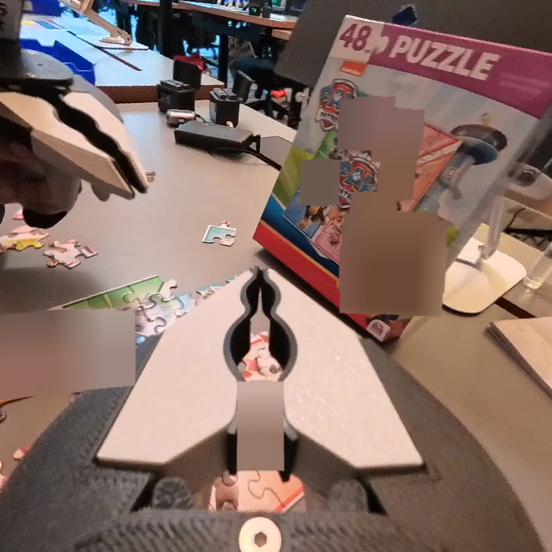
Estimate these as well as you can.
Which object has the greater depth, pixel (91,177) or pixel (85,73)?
pixel (85,73)

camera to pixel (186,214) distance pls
436 millimetres

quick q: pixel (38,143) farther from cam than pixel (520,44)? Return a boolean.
false

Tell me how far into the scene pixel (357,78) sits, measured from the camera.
304 millimetres

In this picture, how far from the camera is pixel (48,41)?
1063 millimetres

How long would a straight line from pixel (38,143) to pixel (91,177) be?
35 millimetres

